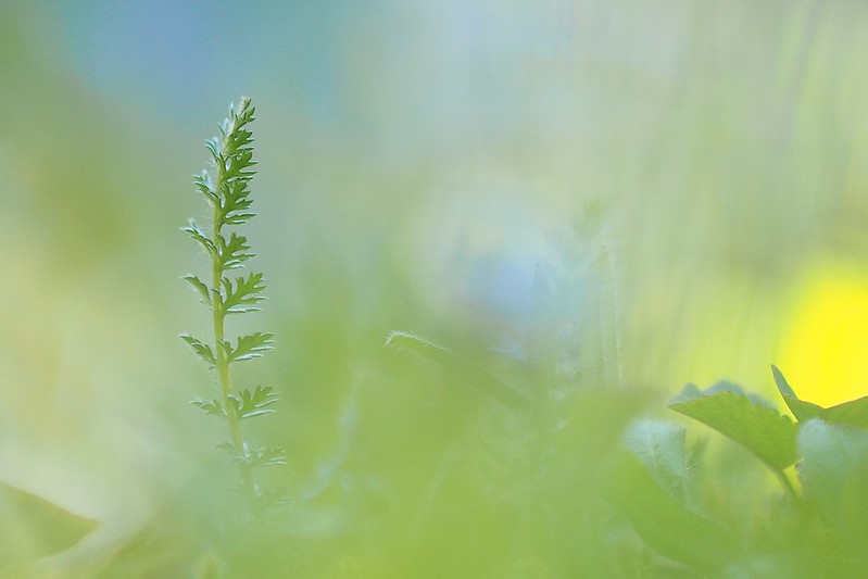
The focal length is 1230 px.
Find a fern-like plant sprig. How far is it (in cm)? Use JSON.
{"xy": [234, 299], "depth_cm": 20.6}
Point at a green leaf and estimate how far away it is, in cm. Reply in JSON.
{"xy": [458, 368], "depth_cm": 21.9}
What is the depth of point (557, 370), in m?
0.226
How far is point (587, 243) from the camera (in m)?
0.250
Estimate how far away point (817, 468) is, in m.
0.193
